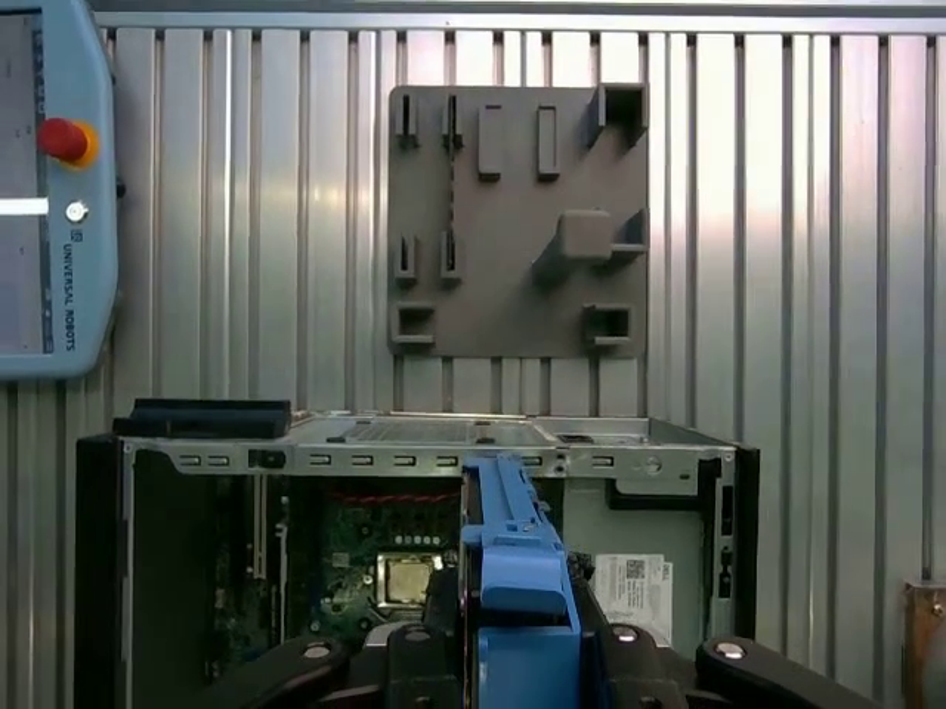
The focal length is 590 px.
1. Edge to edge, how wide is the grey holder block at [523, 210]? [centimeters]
about 19.9 centimeters
